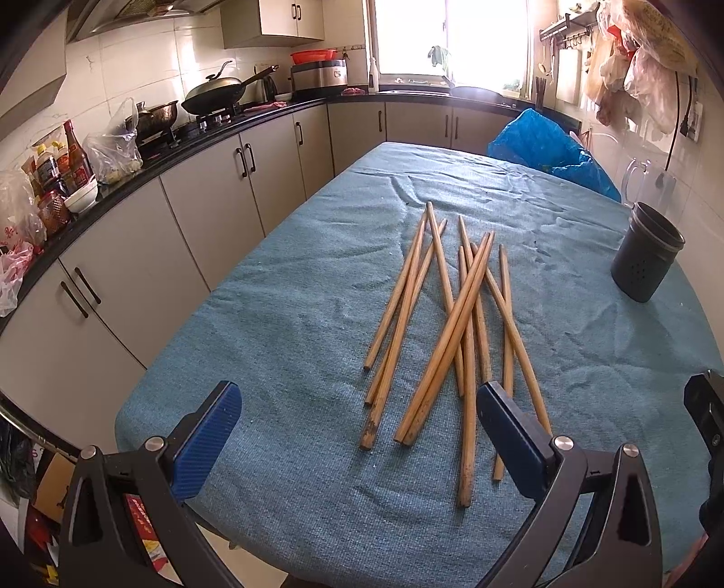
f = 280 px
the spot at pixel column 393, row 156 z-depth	50.0 cm
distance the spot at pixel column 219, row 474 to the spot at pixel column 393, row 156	56.5 cm
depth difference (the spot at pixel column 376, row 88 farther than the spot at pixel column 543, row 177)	94.7 cm
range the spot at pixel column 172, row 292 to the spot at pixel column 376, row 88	166.1 cm
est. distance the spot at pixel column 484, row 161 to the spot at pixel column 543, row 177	13.9 cm
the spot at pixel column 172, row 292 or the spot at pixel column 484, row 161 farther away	The spot at pixel column 172, row 292
